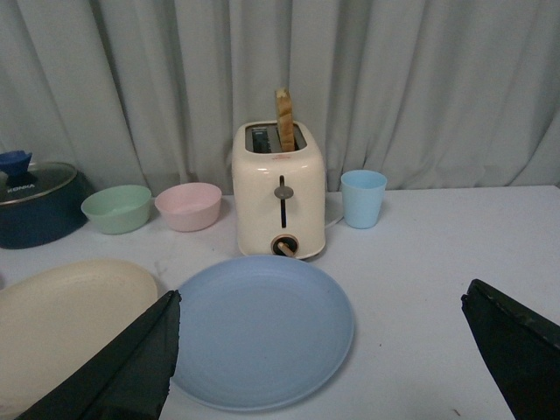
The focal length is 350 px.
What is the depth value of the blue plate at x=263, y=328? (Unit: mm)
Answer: About 420 mm.
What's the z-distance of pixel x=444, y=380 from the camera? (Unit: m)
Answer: About 0.359 m.
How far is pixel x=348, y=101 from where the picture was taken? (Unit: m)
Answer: About 0.619 m.
